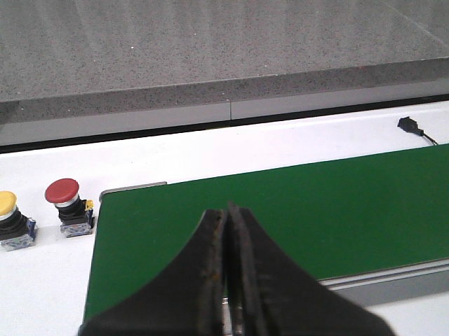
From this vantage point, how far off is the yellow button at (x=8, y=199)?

0.402 metres

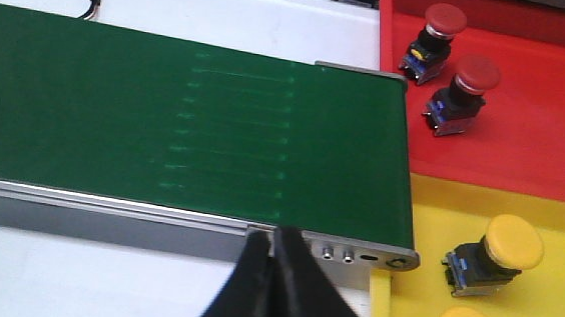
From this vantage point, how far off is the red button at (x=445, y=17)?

0.445 metres

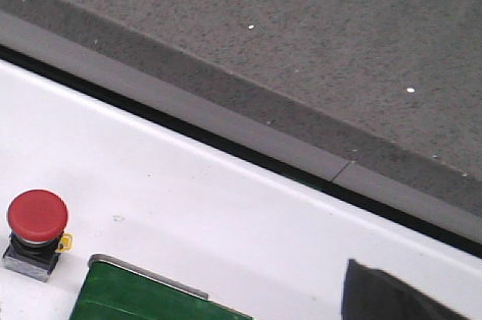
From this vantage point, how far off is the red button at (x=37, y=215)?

0.322 metres

